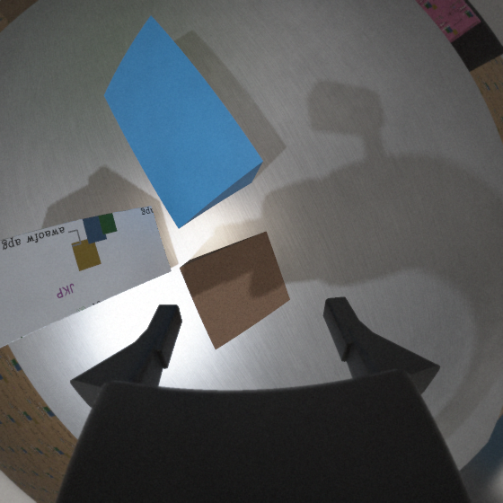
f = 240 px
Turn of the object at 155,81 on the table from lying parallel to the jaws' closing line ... 60°
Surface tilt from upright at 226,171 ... 49°
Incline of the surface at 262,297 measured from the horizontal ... 32°
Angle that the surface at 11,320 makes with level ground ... 52°
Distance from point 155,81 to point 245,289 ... 15.5 centimetres
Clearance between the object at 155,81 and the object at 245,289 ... 2.4 centimetres
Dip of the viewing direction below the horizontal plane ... 82°
